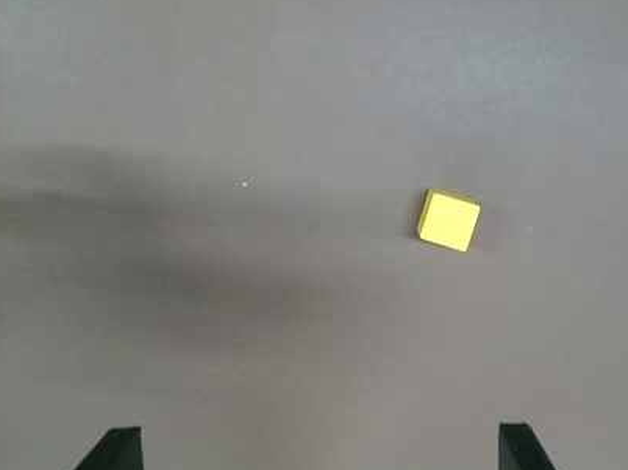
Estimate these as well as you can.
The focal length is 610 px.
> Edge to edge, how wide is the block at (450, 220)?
About 5.6cm across.
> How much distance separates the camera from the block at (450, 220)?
The camera is 60.8cm from the block at (450, 220).
